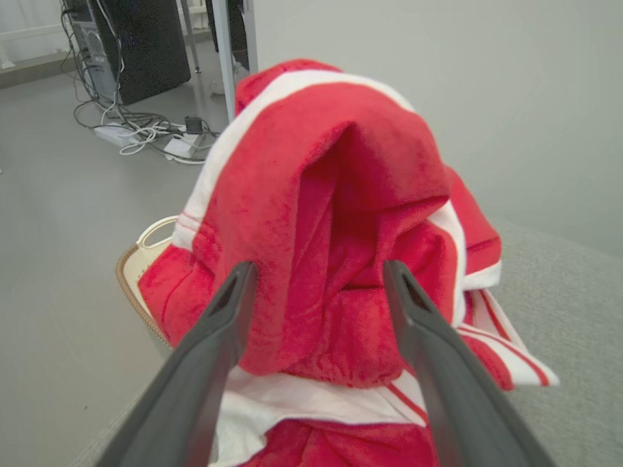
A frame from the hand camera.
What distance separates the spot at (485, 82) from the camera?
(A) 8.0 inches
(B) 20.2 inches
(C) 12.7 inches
B
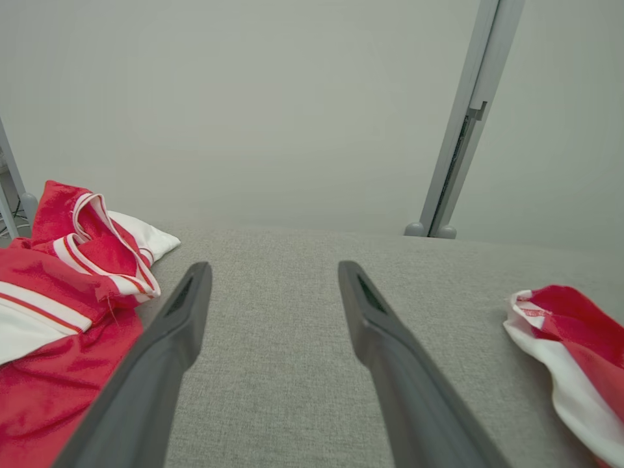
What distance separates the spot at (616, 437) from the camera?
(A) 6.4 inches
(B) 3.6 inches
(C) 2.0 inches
A
